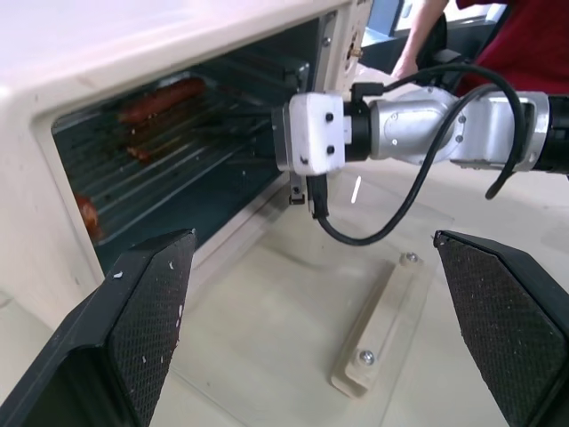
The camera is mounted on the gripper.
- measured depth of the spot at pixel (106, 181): 284 millimetres
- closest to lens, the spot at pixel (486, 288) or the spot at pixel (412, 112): the spot at pixel (486, 288)
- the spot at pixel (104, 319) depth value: 61 millimetres
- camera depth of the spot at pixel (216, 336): 246 millimetres
